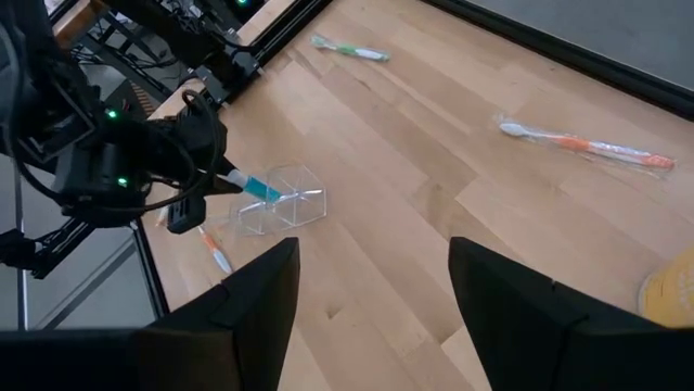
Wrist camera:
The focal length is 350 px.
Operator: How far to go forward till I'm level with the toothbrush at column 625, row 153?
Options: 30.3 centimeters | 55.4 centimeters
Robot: 30.3 centimeters
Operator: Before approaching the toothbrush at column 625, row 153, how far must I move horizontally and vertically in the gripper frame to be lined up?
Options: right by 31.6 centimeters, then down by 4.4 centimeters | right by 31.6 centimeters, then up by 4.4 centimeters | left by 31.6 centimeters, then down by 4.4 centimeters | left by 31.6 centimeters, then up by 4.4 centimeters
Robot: right by 31.6 centimeters, then down by 4.4 centimeters
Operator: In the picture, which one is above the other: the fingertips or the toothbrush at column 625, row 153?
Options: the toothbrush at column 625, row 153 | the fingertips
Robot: the toothbrush at column 625, row 153
